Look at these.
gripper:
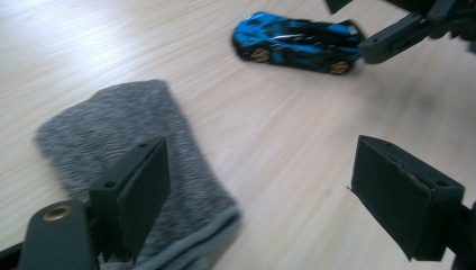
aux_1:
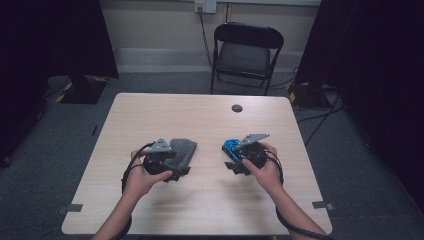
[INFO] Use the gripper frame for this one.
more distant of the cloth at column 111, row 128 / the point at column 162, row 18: The point at column 162, row 18.
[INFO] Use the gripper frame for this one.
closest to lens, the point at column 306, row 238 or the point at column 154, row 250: The point at column 154, row 250.
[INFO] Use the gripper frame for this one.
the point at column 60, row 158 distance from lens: 16.0 cm.
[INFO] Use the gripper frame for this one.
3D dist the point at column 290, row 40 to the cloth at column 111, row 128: 20.0 cm.
